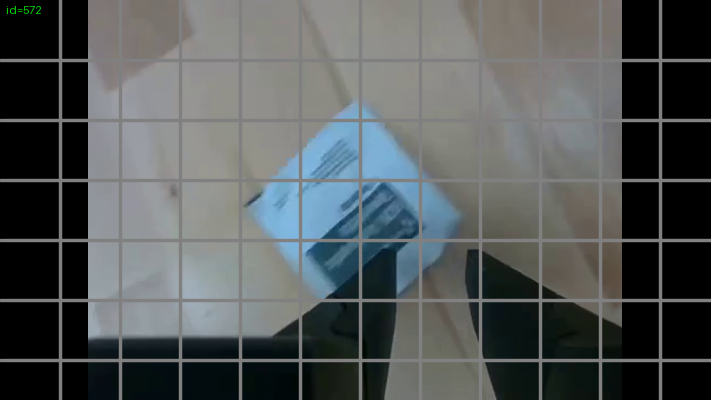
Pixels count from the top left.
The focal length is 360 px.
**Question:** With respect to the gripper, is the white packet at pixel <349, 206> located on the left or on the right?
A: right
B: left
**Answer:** B: left

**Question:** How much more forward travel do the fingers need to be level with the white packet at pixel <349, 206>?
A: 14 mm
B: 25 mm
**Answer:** A: 14 mm

